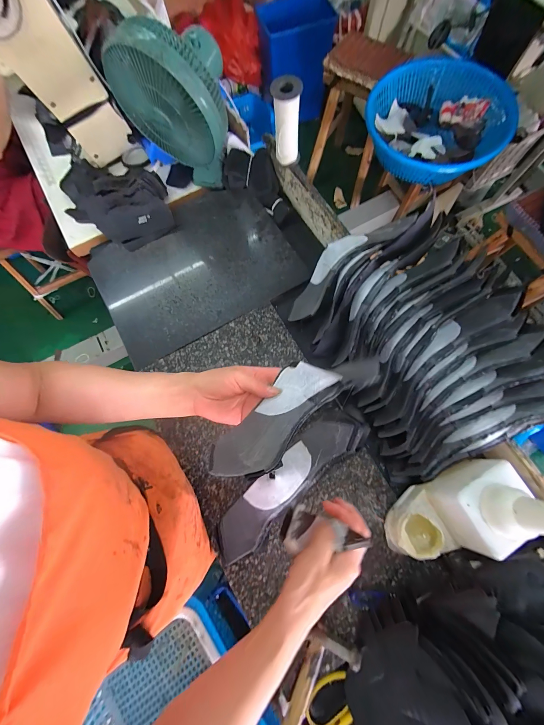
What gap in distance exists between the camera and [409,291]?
50.4 centimetres

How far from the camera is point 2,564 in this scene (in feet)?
0.54

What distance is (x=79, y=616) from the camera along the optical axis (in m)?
0.18

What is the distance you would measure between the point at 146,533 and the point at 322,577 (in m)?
0.19

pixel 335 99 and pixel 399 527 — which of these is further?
pixel 335 99

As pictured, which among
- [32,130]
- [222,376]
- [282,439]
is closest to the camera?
[282,439]

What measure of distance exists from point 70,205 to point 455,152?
1.45 metres

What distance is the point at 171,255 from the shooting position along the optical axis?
688 millimetres

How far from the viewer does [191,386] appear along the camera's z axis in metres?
0.34

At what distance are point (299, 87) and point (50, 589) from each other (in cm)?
76.9

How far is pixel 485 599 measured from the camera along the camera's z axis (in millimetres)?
388

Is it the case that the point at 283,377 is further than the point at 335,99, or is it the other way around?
the point at 335,99

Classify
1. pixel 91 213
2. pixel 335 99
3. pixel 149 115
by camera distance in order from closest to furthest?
pixel 149 115 < pixel 91 213 < pixel 335 99

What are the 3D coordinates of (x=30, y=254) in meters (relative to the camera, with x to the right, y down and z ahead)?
(-1.208, -0.538, 1.366)

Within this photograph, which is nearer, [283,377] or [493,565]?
[283,377]

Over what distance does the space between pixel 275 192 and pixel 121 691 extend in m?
1.26

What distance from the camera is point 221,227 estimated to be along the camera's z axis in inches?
27.58

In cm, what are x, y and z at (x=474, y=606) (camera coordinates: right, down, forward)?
(29.2, 35.2, 39.3)

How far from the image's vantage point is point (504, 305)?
468 mm

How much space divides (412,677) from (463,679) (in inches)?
3.00

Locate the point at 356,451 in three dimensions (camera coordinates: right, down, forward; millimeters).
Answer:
(169, 178, 546)

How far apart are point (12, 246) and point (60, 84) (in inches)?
26.44

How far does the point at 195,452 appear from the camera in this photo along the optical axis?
555 mm
